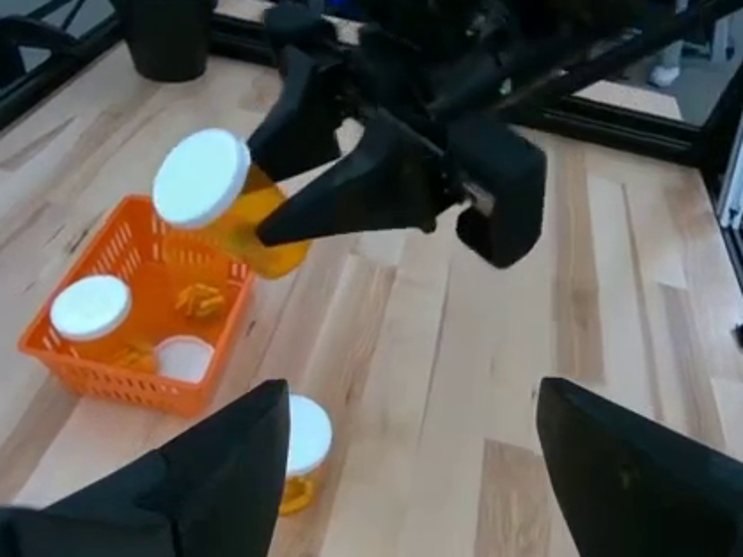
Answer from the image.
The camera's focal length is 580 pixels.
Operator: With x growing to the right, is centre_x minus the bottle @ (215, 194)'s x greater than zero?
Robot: Yes.
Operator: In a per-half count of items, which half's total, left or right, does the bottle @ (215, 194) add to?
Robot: Left.
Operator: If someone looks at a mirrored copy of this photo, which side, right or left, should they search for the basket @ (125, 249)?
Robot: Right.
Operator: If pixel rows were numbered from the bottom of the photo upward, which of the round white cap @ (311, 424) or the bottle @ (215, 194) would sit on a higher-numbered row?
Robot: The bottle.
